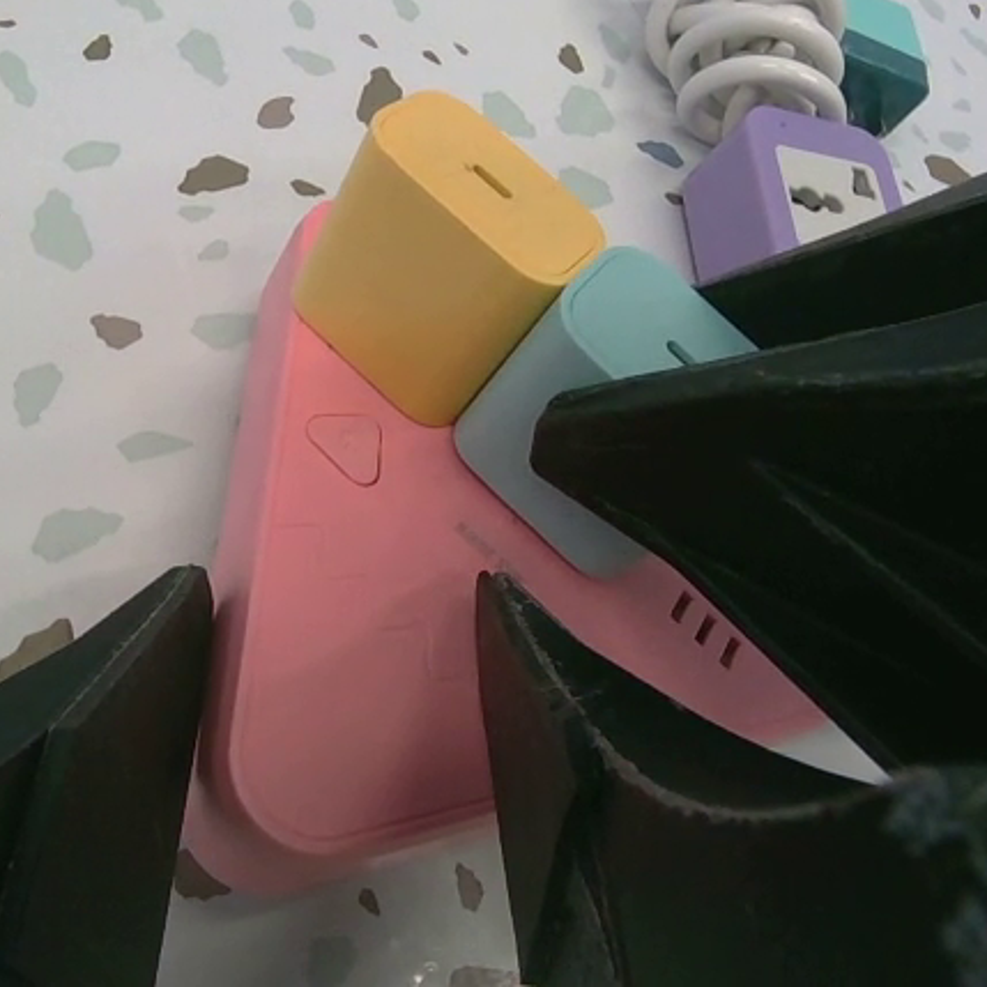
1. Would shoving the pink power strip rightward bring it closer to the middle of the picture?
Yes
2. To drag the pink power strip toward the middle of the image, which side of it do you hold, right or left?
Right
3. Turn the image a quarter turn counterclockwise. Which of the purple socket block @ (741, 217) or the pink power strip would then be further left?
The purple socket block
